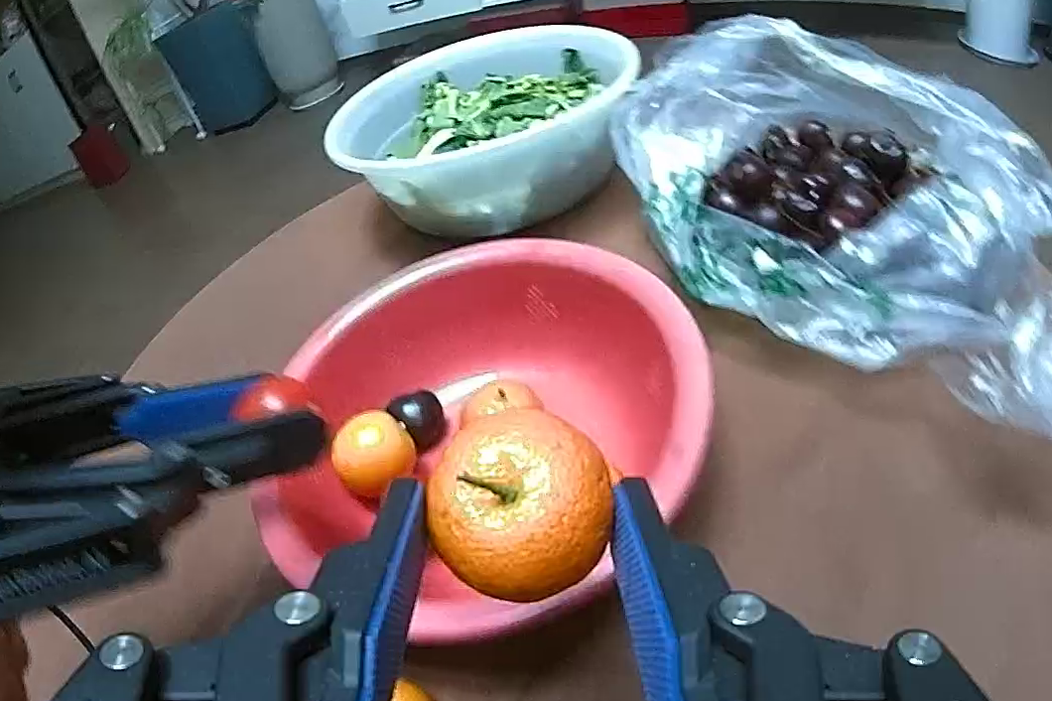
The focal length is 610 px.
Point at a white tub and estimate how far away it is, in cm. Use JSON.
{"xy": [511, 182], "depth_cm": 36.2}
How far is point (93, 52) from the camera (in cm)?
214.3
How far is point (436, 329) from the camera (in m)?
0.311
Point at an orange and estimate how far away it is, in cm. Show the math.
Pixel: (516, 491)
Opposite edges: (519, 409), (519, 600)
Apparent span = 600 - 409 = 191 px
Real span ≈ 3.7 cm
Depth = focal length · real span / apparent span = 610 · 3.7 / 191 = 11.8 cm
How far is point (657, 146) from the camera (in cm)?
31.7
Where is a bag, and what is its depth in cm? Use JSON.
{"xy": [986, 276], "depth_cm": 21.0}
